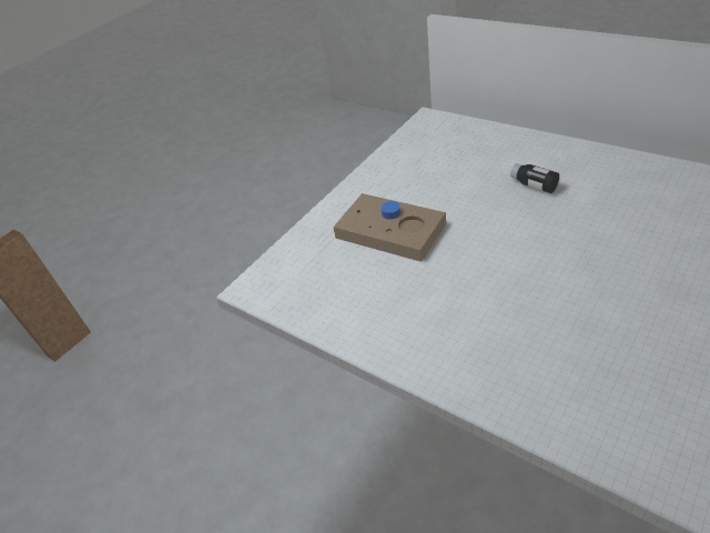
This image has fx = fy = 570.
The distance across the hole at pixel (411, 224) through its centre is 49 millimeters.
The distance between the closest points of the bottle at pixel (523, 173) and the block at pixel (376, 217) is 179 millimeters.
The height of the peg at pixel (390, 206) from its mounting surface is 16 millimeters.
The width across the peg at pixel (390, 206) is 37 millimeters.
